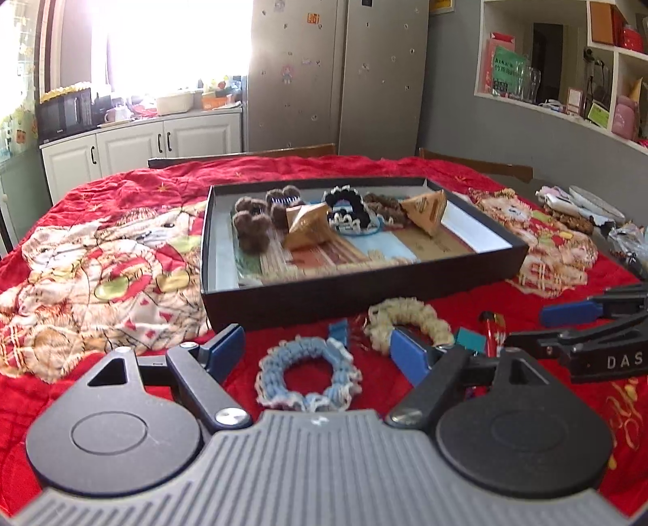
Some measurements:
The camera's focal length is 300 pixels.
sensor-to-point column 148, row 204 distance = 15.7 inches
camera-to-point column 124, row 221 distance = 13.8 inches
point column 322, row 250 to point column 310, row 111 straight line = 47.8 inches
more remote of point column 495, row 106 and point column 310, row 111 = Point column 310, row 111
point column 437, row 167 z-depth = 25.2 inches
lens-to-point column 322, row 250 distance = 12.1 inches
